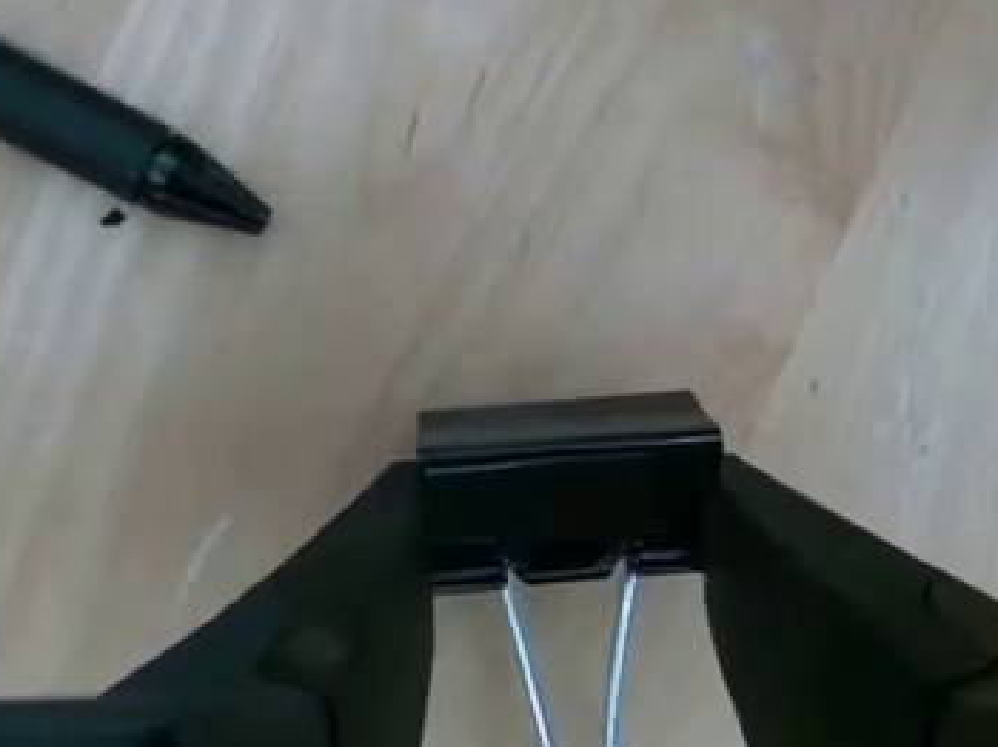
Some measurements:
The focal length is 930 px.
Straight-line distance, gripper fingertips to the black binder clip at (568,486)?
Roughly 1.0 centimetres.
